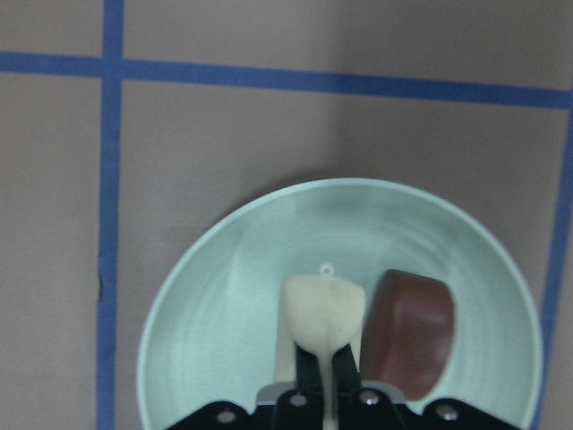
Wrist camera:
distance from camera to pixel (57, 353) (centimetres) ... 22.1
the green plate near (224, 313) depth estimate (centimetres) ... 21.6
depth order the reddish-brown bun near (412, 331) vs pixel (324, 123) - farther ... pixel (324, 123)
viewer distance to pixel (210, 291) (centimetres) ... 21.2
